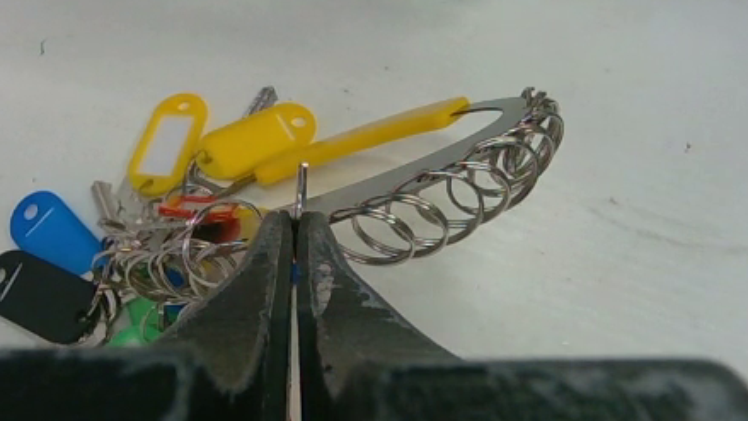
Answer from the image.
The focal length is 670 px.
in the frame, does the yellow tag at pixel (230, 150) sit left or right of the black tag at pixel (45, 299)?
Answer:
right
If the fingertips moved straight toward the blue tag at pixel (45, 227) and could travel 8 cm, would they fall short of it? (yes/no)
Answer:
yes
Looking at this image, if the gripper moves 4 cm forward, will the fingertips stop short of the yellow tag at pixel (230, 150)? (yes/no)
Answer:
yes
Vertically in the image, from the yellow tag at pixel (230, 150) to the blue tag at pixel (45, 227): up or down?
Answer:
down
Compared with the blue tag at pixel (45, 227), is the black tag at pixel (45, 299) down or up in the picture?
Answer:
down
